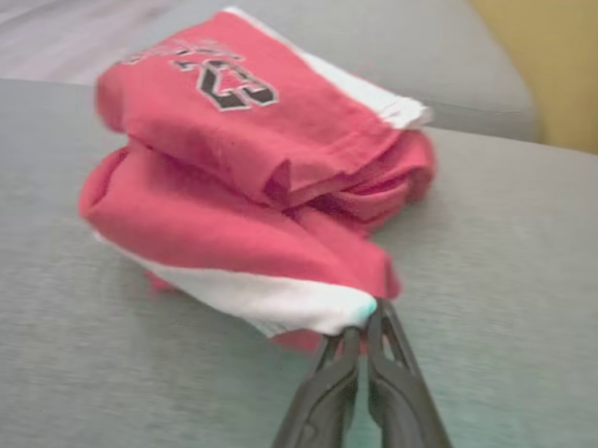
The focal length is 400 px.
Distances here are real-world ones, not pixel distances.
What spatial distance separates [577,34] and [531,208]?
41.9 centimetres

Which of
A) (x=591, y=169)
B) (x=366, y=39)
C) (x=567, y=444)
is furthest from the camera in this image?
(x=366, y=39)

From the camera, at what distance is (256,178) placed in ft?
0.45

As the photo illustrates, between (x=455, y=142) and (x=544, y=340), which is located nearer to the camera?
(x=544, y=340)

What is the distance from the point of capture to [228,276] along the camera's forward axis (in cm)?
12.2

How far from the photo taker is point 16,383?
14.2cm

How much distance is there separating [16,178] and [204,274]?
6.46 inches

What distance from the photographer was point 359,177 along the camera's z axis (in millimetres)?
180

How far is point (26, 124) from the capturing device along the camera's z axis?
0.28 metres

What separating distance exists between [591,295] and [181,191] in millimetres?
197

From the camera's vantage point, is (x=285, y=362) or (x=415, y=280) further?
(x=415, y=280)

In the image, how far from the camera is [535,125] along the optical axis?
501 millimetres

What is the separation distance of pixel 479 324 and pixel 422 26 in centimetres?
55.5

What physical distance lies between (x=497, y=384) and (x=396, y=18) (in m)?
0.58

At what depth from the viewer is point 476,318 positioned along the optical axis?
166 millimetres

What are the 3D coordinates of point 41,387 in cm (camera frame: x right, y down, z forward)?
(-8.8, 5.6, 14.1)

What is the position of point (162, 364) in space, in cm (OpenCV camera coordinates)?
(-4.9, 5.1, 14.7)

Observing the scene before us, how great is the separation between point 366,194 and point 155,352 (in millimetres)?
108

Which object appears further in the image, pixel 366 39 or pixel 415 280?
pixel 366 39

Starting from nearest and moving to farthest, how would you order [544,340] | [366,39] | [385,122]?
[544,340]
[385,122]
[366,39]

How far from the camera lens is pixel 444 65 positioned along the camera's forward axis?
514mm

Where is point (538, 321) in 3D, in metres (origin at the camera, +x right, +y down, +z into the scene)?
(0.111, 0.044, 0.166)

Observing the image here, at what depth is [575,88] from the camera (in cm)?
48.8
